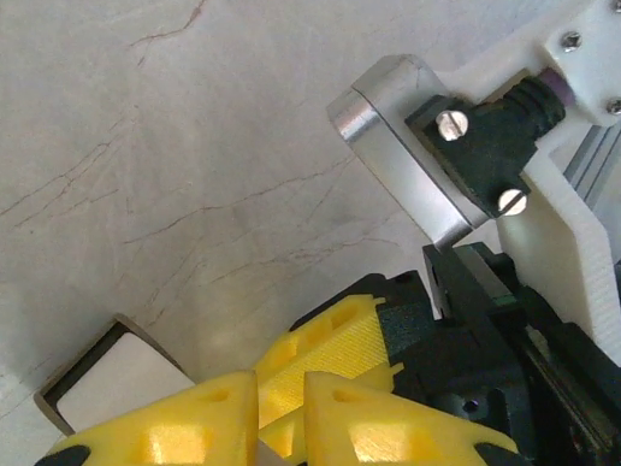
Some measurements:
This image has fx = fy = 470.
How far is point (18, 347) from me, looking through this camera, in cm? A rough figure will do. 11 centimeters
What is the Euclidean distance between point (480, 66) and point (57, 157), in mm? 96 millimeters
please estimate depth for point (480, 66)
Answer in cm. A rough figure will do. 9 centimeters
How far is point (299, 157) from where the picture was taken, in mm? 171 millimeters
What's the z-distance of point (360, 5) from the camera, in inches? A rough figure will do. 7 inches
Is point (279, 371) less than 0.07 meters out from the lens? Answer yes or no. no
